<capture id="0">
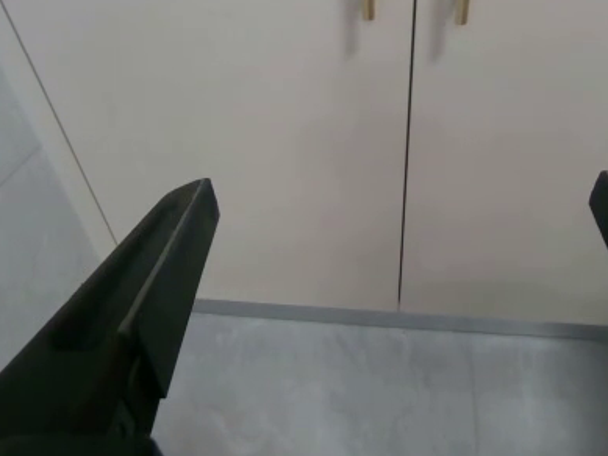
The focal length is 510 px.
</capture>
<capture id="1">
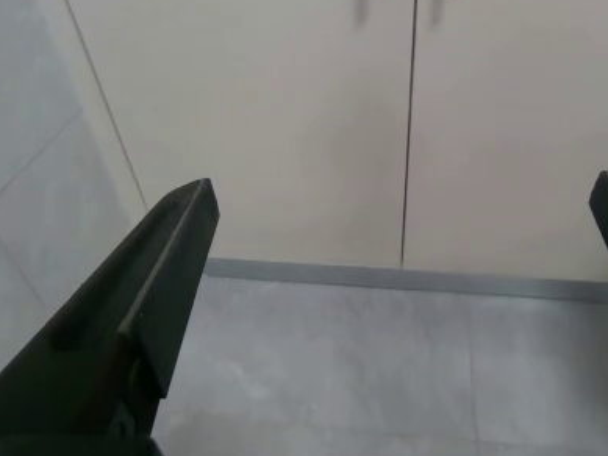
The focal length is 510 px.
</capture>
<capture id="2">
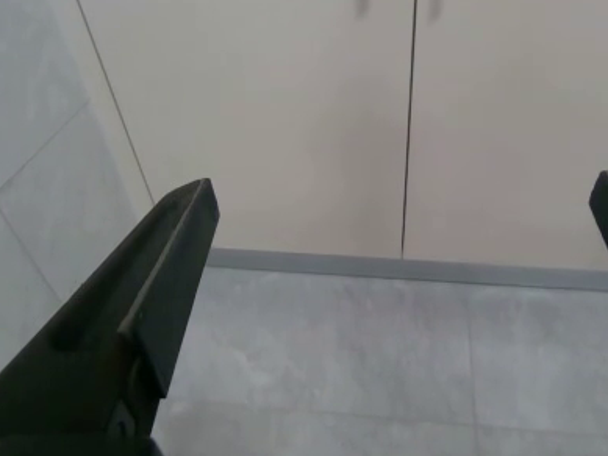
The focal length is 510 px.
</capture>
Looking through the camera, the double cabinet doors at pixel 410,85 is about 64.0 centimetres away.
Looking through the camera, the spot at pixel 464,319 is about 89.2 centimetres away.
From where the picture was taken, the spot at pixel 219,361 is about 89.0 centimetres away.
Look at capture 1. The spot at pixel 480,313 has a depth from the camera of 90.0 centimetres.
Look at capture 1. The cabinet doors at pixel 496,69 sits 58.1 centimetres from the camera.
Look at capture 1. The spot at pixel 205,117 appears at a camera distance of 70.1 centimetres.
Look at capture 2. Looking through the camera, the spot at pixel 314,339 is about 90.1 centimetres away.
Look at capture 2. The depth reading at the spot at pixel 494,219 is 77.7 centimetres.
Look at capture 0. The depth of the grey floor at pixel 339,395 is 81.6 centimetres.
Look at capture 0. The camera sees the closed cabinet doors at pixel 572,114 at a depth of 49.8 centimetres.
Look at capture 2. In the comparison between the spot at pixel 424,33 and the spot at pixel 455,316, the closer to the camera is the spot at pixel 424,33.
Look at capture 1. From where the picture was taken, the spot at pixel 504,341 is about 85.5 centimetres away.
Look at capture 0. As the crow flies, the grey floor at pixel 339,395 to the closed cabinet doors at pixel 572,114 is 55.1 centimetres.
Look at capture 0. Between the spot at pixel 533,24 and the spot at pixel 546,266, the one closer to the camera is the spot at pixel 533,24.
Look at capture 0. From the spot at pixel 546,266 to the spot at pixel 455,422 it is 28.4 centimetres.
